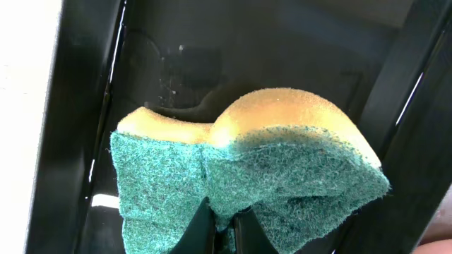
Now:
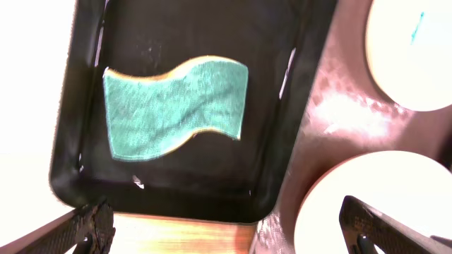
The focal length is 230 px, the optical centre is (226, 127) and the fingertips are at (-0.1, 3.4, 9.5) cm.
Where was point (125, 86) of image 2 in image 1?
[148, 153]
